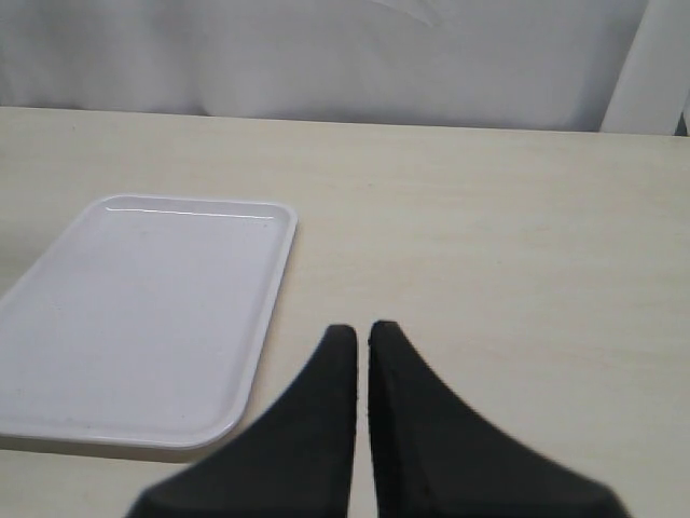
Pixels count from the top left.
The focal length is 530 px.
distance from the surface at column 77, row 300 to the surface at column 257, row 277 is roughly 13.6 centimeters
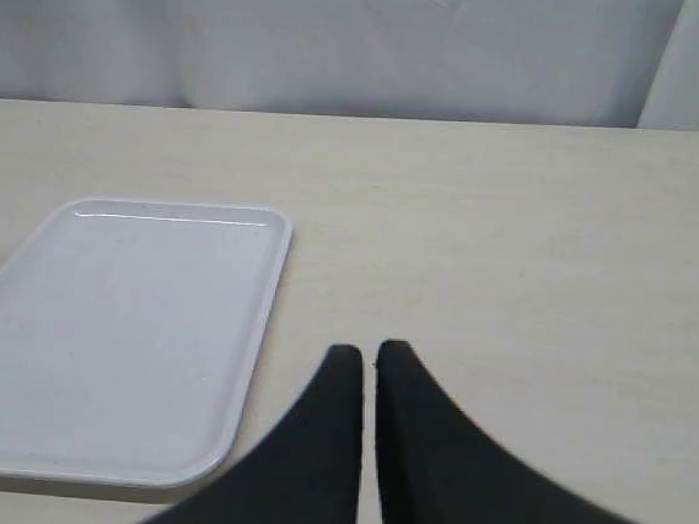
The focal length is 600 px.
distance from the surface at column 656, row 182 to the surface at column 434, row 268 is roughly 27.5 centimeters
